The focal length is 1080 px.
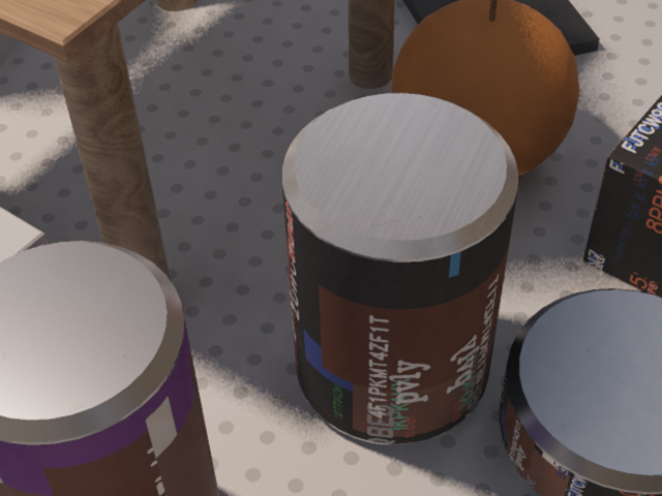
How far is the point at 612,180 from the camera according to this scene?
0.412m

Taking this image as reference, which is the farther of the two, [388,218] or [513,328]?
[513,328]

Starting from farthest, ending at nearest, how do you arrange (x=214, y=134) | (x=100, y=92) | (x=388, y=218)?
1. (x=214, y=134)
2. (x=100, y=92)
3. (x=388, y=218)

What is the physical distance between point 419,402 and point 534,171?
16.0 centimetres

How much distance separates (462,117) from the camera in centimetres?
34.8

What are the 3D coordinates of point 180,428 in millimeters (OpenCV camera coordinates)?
(-41, 49, 292)

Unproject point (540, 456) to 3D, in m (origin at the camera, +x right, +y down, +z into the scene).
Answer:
(0.070, 0.070, 0.360)

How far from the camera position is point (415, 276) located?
319 millimetres

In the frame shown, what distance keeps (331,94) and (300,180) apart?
0.667 feet

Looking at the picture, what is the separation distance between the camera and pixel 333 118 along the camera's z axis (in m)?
0.349

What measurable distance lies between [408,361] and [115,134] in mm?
122

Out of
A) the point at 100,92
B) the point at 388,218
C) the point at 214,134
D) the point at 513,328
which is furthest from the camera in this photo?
the point at 214,134

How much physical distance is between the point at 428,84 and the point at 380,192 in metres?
0.126

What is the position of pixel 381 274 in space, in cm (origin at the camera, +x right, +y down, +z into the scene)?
(1.5, 0.8, 31.9)

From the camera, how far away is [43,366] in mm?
271

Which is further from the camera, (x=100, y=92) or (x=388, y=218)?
(x=100, y=92)

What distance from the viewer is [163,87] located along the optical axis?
0.532m

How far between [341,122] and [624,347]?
0.422 ft

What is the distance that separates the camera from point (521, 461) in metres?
0.374

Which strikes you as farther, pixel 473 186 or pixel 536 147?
pixel 536 147

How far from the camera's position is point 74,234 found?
0.467 metres

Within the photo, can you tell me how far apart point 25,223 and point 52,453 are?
0.441ft

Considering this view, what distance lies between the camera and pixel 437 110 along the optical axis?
1.151ft
